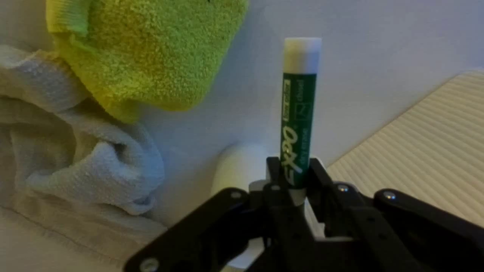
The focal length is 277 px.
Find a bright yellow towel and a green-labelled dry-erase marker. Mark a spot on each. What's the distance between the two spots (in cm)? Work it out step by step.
Bright yellow towel: at (155, 52), depth ≈ 18.5 cm
Green-labelled dry-erase marker: at (299, 106), depth ≈ 13.5 cm
Offset in the image plane ≈ 9.5 cm
Depth offset = 18.5 - 13.5 = 5.0 cm
Straight-line distance = √(offset in the image plane² + depth offset²) = √(9.5² + 5.0²) = 10.7 cm
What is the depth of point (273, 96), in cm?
28.1
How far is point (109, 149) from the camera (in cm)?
23.3
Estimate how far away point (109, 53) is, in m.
0.185
